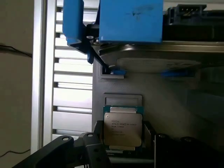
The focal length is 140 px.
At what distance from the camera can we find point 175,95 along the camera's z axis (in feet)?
0.672

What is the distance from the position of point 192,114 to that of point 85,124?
165mm

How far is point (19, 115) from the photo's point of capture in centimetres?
108.8

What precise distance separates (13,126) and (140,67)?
1315 millimetres

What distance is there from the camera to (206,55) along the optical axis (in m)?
0.068

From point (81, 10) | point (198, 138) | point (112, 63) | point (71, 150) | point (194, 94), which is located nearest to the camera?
point (81, 10)

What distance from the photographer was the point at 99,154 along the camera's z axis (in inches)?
3.05

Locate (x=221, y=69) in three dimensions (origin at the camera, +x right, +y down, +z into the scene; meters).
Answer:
(0.149, -0.022, 0.186)

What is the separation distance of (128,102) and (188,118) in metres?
0.095

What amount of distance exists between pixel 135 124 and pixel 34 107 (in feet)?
0.563

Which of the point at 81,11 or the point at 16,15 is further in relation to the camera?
the point at 16,15

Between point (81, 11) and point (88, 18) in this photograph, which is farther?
point (88, 18)

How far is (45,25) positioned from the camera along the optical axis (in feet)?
0.713

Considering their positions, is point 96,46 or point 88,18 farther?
point 88,18

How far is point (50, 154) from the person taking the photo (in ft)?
0.265

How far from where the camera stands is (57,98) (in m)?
0.222

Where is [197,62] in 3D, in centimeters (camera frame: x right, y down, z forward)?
(5.8, -1.6, 9.3)

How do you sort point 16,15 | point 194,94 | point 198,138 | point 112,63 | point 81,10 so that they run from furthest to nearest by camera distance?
1. point 16,15
2. point 198,138
3. point 194,94
4. point 112,63
5. point 81,10

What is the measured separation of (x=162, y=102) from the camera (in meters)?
0.207

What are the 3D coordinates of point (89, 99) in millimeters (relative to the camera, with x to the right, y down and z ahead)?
(-35, 22, 218)

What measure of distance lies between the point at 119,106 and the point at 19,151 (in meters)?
1.323

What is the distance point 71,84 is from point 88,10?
11.8 cm

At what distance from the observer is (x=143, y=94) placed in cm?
20.8
